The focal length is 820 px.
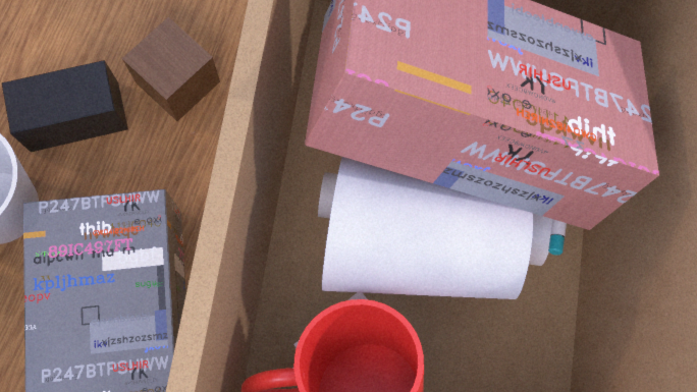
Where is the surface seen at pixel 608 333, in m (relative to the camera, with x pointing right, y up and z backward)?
(0.169, -0.089, -0.527)

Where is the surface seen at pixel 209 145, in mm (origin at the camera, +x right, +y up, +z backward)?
(-108, 39, -635)

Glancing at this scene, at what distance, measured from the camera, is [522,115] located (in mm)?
407

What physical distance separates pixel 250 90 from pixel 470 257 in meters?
0.150

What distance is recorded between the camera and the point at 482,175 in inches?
17.19

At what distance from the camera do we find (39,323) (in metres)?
0.532

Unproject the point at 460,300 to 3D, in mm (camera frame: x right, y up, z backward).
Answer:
(83, -78, -607)

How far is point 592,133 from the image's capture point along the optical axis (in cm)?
41.9

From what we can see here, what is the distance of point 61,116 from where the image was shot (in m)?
0.591

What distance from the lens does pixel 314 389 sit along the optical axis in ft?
1.647

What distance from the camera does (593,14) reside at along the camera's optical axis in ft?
2.030

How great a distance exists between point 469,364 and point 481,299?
48 mm

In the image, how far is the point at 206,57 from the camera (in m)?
0.604

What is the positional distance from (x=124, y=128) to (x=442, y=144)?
0.309 meters

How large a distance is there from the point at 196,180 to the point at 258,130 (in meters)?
0.192

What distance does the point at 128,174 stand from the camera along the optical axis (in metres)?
0.627

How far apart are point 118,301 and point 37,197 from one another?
0.432 feet
